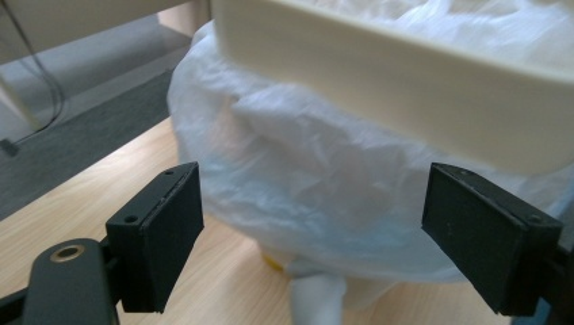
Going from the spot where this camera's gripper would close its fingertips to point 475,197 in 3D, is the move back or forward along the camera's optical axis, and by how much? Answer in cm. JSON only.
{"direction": "back", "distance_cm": 3.8}

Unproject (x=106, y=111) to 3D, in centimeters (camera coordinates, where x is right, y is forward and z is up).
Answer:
(-94.8, 153.3, 26.8)

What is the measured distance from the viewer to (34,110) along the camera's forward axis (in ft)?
4.948

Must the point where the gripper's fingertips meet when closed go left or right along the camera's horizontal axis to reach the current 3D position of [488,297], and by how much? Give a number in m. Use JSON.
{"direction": "right", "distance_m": 0.040}

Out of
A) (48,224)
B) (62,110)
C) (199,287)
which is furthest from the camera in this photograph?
(62,110)

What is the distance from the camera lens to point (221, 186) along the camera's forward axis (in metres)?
0.158

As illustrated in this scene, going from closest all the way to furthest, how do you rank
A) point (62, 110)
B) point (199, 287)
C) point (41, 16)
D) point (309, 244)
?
point (309, 244)
point (199, 287)
point (41, 16)
point (62, 110)

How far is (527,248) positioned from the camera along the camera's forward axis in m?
0.063

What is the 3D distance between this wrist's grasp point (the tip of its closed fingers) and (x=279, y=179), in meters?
0.038

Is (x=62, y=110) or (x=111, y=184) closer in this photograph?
(x=111, y=184)

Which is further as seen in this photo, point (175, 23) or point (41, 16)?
point (175, 23)

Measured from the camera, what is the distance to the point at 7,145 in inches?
52.67

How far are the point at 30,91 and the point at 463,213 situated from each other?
84.45 inches

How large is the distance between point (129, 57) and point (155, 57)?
0.160 metres

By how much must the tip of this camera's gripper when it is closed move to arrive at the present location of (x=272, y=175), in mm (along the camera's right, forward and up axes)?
(-17, 37, 1)

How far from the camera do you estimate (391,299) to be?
14.03 inches

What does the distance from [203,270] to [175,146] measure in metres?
0.230

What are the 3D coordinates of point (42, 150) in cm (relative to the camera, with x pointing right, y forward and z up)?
(-111.7, 133.2, 5.4)

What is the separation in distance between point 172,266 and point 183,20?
2.365 m

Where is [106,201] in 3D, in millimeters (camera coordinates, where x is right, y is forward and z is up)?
(-263, 426, -56)

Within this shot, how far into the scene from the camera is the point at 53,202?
420 millimetres

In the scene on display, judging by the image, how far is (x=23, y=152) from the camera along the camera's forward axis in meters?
1.321

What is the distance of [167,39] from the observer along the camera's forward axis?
81.92 inches

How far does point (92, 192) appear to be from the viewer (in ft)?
1.423

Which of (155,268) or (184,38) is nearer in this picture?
(155,268)

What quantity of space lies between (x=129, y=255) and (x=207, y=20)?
85.58 inches

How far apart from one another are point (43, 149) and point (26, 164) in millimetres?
95
